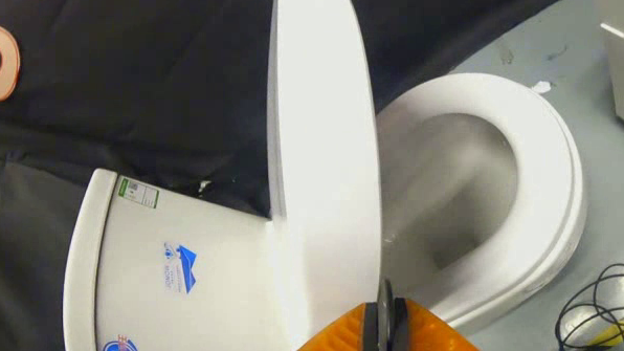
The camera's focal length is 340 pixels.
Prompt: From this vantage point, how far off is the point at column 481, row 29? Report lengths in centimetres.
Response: About 85.6 centimetres.

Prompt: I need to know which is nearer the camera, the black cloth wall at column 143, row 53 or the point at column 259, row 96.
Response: The black cloth wall at column 143, row 53.

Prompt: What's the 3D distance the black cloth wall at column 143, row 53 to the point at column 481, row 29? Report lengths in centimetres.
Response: About 96.5 centimetres.

